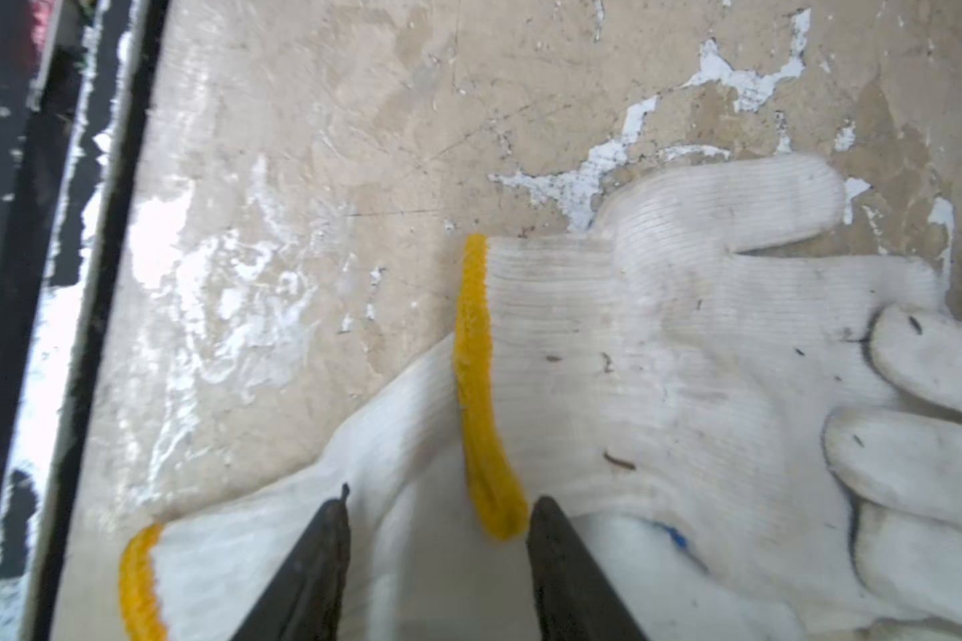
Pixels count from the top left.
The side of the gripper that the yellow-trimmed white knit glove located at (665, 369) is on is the right.
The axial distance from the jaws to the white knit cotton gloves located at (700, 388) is 42 millimetres.
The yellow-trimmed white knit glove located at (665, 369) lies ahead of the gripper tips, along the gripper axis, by 44 millimetres.
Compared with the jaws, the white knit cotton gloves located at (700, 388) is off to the right.
